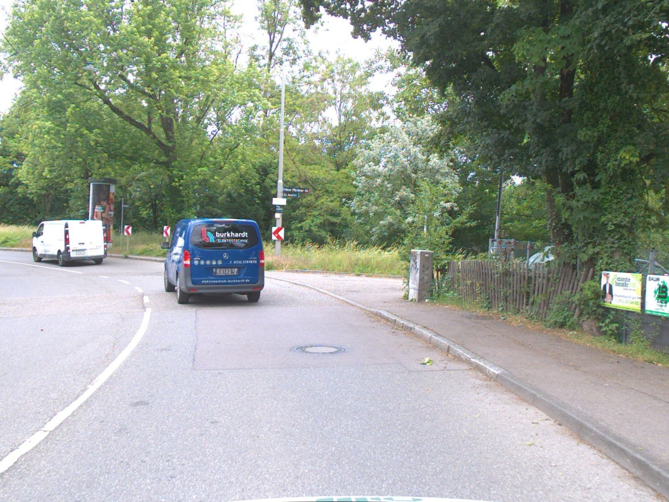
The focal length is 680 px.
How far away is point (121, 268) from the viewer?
27.9m

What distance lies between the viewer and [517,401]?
608 centimetres

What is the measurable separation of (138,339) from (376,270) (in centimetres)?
1668

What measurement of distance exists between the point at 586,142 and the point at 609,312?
2.50m

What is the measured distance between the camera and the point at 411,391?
21.7ft

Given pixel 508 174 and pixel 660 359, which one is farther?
pixel 508 174

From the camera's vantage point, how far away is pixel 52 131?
106 feet

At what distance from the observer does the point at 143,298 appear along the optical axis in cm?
1646

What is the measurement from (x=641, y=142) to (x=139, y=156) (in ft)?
103

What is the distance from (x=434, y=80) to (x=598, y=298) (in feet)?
17.1

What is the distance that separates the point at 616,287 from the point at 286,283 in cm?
1186

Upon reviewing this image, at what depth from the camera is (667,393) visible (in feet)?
19.8

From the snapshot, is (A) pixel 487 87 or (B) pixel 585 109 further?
(A) pixel 487 87

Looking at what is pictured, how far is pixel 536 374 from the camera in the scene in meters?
6.83

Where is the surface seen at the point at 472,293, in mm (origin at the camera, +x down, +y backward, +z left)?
(839, -13960, -2855)

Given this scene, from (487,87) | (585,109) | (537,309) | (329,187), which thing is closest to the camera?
(585,109)

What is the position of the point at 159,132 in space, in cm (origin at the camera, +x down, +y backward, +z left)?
(-655, -3906, 1010)

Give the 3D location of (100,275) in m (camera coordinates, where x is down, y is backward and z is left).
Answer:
(0.86, -25.06, 8.69)

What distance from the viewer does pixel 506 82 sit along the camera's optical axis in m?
11.4

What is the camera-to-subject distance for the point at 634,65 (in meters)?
9.97

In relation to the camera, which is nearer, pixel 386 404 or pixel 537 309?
pixel 386 404

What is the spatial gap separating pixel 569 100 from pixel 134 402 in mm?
7826

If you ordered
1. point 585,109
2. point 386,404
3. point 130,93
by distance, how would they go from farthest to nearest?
1. point 130,93
2. point 585,109
3. point 386,404
